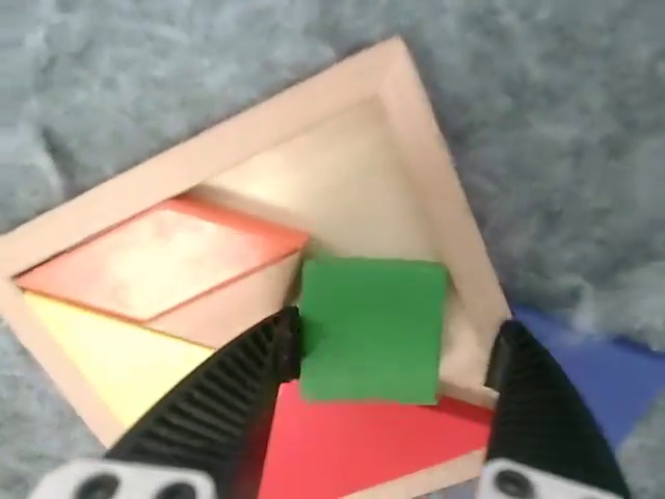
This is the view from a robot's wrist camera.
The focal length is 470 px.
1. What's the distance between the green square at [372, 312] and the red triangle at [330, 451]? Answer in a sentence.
As the crow flies, the green square at [372, 312] to the red triangle at [330, 451] is 53 millimetres.
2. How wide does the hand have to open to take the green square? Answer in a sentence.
The physical width of the green square comes out to 37 millimetres.
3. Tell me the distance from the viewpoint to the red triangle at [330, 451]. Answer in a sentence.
The camera sees the red triangle at [330, 451] at a depth of 150 millimetres.
